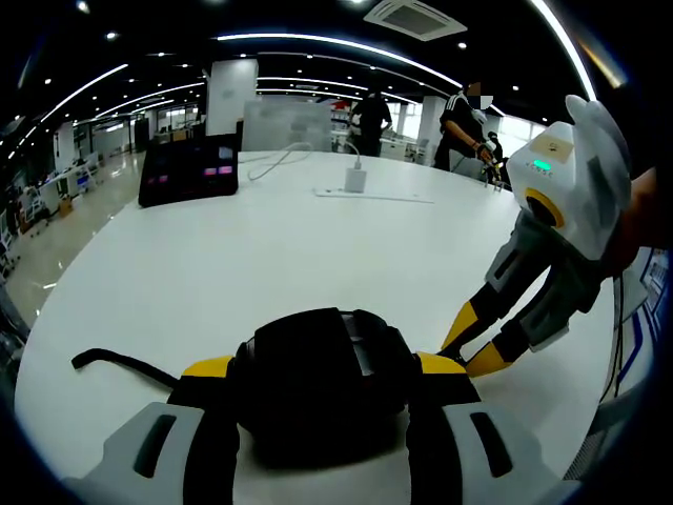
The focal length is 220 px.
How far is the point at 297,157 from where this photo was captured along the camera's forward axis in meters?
0.817

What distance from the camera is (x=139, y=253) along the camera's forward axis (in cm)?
22.4

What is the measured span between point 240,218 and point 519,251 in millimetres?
358

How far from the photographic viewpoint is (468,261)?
30.4 cm

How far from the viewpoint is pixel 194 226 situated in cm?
29.5

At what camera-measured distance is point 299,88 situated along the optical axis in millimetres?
4784

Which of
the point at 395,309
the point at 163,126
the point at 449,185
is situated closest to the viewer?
the point at 395,309

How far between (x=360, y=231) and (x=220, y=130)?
470.8 centimetres

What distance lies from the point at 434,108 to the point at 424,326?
6.421m

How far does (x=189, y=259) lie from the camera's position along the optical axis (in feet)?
0.758

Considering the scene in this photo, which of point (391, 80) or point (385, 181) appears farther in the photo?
point (391, 80)

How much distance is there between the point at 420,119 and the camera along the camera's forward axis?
490.1cm

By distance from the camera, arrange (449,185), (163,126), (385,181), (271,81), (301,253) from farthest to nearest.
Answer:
(271,81), (163,126), (449,185), (385,181), (301,253)

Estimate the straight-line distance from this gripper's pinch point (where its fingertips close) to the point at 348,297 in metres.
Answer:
0.104

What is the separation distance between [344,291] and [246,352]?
5.70 inches

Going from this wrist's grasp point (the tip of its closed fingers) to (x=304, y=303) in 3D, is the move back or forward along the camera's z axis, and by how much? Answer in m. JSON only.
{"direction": "forward", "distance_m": 0.087}

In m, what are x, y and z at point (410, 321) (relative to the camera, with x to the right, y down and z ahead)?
(0.078, 0.064, 0.201)

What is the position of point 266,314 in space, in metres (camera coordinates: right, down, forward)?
(-0.056, 0.051, 0.185)

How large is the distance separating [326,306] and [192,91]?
6082 mm

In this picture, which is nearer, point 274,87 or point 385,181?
point 385,181

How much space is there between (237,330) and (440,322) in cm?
19.3

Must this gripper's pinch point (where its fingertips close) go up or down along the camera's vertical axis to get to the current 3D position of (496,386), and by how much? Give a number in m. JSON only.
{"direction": "down", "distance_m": 0.063}

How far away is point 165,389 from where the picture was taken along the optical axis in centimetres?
10.4

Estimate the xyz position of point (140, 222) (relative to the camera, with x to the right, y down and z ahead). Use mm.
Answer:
(-346, -60, 291)

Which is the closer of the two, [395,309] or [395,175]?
[395,309]

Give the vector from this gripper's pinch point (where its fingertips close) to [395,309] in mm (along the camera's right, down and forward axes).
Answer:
(62, -4, 96)

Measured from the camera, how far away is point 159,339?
0.138m
